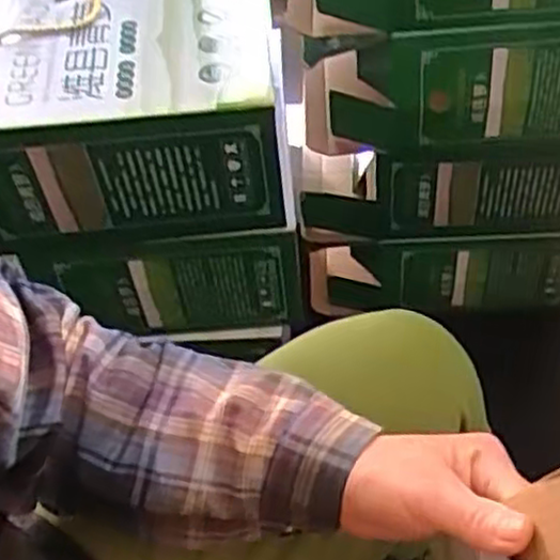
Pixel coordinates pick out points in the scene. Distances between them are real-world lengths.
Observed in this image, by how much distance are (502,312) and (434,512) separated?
72.8 cm

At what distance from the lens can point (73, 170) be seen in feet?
2.249

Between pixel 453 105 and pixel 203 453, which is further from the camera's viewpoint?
pixel 453 105

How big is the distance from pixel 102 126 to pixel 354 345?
29.3 centimetres

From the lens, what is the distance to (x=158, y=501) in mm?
388

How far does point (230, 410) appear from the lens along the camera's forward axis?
0.400 m

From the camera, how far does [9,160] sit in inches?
26.70

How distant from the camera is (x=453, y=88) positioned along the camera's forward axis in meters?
0.797

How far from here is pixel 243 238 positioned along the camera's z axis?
2.486 feet

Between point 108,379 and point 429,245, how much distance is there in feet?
2.057

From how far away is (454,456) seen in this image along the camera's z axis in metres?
0.359

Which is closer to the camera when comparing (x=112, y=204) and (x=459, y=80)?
(x=112, y=204)

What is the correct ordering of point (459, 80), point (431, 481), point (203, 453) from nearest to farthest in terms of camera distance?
point (431, 481), point (203, 453), point (459, 80)

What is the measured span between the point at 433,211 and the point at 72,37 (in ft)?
1.405

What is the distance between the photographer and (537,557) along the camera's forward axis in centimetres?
31.0

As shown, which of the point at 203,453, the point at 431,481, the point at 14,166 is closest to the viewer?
the point at 431,481

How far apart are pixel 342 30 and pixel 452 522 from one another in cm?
55.4

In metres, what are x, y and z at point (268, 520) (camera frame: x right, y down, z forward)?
(-0.006, 0.127, 0.402)

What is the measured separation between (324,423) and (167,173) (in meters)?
0.366

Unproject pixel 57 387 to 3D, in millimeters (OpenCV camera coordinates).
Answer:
(-110, 54, 397)

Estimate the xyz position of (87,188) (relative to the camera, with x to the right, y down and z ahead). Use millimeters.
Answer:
(-163, -76, 701)

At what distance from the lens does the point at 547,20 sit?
2.451 ft

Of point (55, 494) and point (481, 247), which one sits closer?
point (55, 494)
